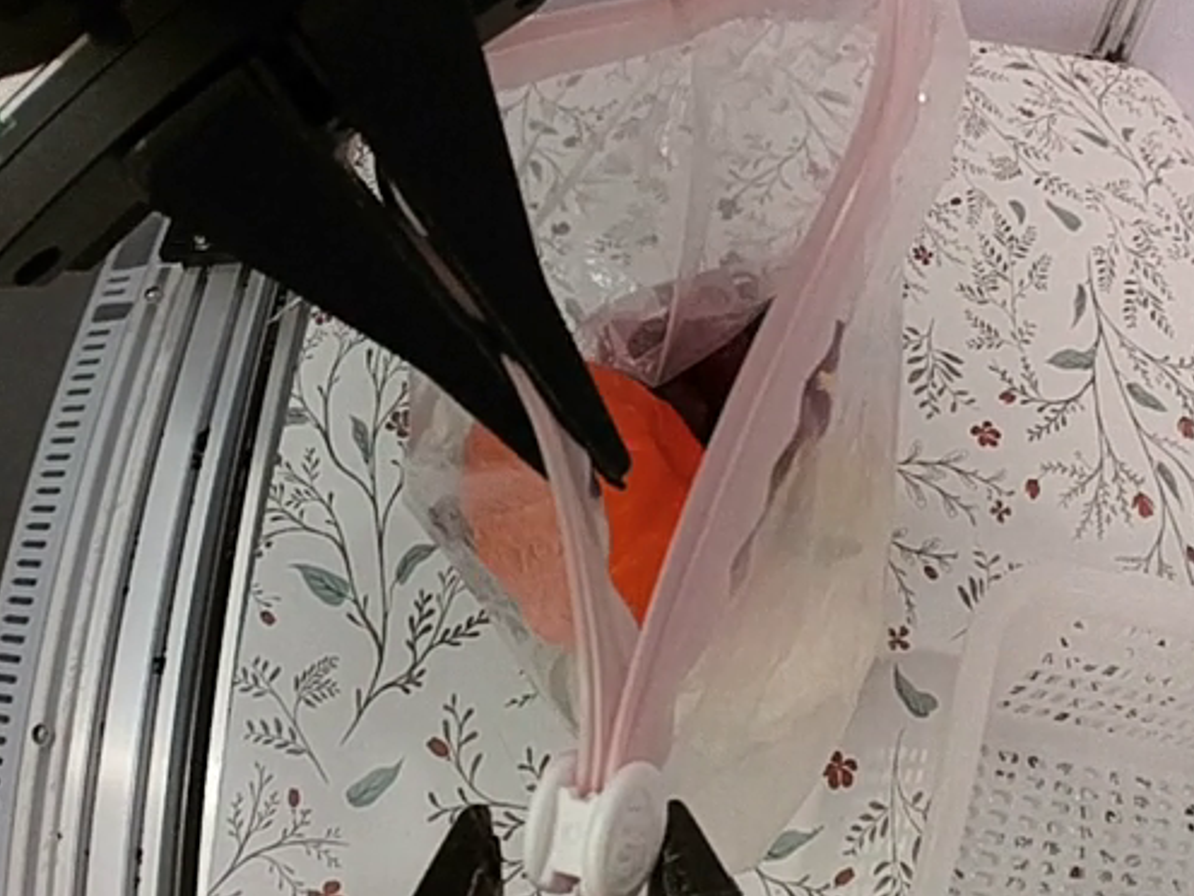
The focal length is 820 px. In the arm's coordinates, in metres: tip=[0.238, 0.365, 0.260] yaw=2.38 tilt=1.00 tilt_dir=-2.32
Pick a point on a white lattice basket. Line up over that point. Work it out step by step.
White lattice basket: pixel (1125, 841)
Spot straight below the gripper: (570, 834)
Gap right in the picture: about 0.254 m
Gap up in the picture: about -0.027 m
Picture right, in the arm's axes = (cos(yaw), sin(yaw)) = (cos(2.38), sin(2.38)) = (-0.724, 0.690)
Picture up, in the arm's axes = (-sin(yaw), cos(yaw)) = (-0.690, -0.724)
Move = gap right * picture right + gap up * picture up = 0.254 * (-0.724, 0.690) + (-0.027) * (-0.690, -0.724) = (-0.165, 0.195) m
New position = tip + move = (0.238, 0.365) + (-0.165, 0.195) = (0.073, 0.560) m
Distance to move = sqrt((-0.165)^2 + 0.195^2) = 0.255 m
Lined up to begin with (within 0.02 m)? 0.255 >= 0.02, so no
